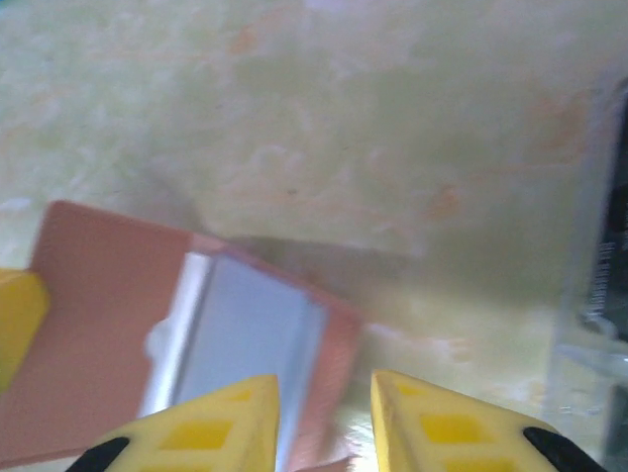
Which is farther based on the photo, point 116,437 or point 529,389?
point 529,389

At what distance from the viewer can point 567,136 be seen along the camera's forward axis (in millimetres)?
140

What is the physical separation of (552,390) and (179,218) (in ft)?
0.58

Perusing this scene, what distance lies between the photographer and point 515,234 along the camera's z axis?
0.14 meters

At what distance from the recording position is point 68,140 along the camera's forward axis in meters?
0.23

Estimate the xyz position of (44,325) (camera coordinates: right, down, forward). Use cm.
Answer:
(-10.0, 3.3, 14.5)

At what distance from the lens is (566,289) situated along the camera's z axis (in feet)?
0.46

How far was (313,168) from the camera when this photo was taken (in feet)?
0.57

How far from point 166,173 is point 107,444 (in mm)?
160

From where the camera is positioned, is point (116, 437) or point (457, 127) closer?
point (116, 437)

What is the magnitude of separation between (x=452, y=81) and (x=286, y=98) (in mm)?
72

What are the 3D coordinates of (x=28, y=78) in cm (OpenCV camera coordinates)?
(-17.5, -9.7, 24.0)

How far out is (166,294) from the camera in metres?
0.19

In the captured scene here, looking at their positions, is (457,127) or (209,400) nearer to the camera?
(209,400)

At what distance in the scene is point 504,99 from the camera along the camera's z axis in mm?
148

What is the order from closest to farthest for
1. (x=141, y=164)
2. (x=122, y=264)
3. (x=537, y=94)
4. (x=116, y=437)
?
1. (x=116, y=437)
2. (x=537, y=94)
3. (x=122, y=264)
4. (x=141, y=164)

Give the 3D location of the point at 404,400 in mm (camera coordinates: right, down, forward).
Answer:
(17, 31, 74)

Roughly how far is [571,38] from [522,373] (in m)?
0.12

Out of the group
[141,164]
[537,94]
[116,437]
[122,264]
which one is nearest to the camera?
[116,437]

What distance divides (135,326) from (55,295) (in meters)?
0.04

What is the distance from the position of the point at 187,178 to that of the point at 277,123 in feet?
0.18

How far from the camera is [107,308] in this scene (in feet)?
0.54

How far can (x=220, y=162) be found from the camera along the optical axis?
0.19m
